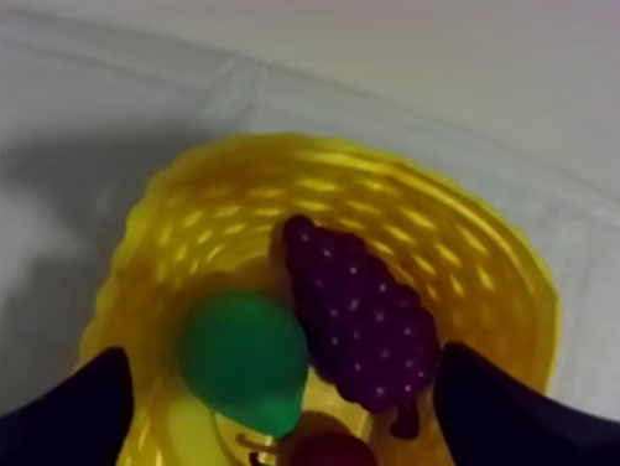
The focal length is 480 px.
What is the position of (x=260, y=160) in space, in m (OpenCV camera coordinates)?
(-0.024, -0.035, 0.228)

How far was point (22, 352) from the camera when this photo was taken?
27.2cm

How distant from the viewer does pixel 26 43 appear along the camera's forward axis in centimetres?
32.7

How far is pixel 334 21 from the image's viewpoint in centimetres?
29.9

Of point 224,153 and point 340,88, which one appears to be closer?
point 224,153

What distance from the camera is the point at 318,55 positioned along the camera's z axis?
1.083 feet

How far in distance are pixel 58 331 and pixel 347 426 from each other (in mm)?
195

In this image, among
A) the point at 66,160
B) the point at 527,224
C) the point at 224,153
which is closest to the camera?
the point at 224,153

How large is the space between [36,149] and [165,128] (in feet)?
0.328

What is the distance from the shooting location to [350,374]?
10.13 inches

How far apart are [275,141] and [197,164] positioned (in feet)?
0.123

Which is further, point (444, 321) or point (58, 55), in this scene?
point (58, 55)

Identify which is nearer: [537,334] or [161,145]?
[537,334]

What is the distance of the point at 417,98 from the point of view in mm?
343

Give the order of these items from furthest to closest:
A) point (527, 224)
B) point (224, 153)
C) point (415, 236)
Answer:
1. point (527, 224)
2. point (415, 236)
3. point (224, 153)

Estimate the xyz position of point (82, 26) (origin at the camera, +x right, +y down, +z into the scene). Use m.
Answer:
(-0.185, -0.172, 0.337)

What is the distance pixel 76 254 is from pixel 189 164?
0.458 feet

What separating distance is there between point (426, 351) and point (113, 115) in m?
0.266

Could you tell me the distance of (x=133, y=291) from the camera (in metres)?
0.205

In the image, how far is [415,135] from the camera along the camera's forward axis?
0.347m

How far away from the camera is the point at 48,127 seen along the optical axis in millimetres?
312

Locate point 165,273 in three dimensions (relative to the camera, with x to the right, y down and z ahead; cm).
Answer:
(-7.1, 2.0, 22.7)

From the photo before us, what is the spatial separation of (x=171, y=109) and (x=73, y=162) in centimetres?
8.1
